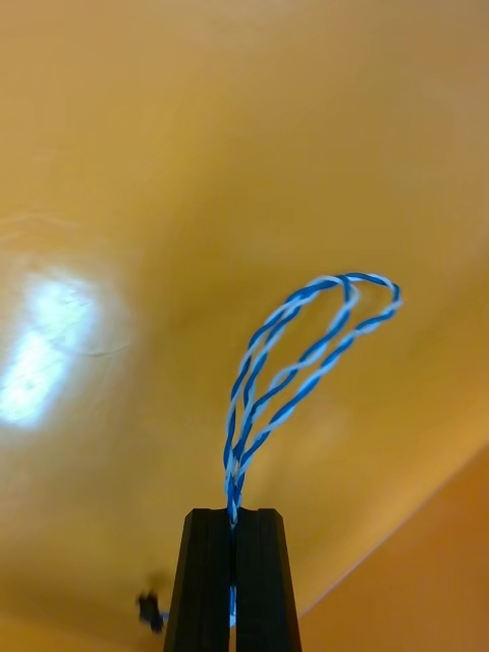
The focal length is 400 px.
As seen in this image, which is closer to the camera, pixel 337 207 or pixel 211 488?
pixel 337 207

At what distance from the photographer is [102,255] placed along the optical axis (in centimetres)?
10.2

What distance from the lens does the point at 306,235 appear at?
3.98 inches

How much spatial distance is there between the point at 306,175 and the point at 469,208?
0.04m

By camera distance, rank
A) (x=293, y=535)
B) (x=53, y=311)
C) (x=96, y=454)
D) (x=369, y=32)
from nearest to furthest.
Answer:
(x=369, y=32) < (x=53, y=311) < (x=96, y=454) < (x=293, y=535)

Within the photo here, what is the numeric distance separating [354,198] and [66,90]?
69 millimetres

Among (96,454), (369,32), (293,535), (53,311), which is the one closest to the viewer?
(369,32)

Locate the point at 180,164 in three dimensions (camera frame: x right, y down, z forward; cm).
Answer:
(-1.3, -3.7, 9.3)

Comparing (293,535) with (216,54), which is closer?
(216,54)

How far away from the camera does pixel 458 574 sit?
12.5cm

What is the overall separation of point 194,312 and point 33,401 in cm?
5.7

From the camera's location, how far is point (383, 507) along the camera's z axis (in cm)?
14.5

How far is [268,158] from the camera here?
9.3 centimetres

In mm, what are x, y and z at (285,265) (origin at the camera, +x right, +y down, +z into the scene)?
(13, -16, 104)

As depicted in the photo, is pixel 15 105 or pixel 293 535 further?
pixel 293 535

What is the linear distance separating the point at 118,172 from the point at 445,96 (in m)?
0.08

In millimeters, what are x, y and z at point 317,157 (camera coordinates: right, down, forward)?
(19, -39, 93)

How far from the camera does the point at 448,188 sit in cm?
9.7

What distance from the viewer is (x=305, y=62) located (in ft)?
0.28

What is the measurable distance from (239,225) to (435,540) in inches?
4.88

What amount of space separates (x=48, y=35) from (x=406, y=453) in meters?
0.15

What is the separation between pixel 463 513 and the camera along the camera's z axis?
13.1 centimetres

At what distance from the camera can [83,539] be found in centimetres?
14.8
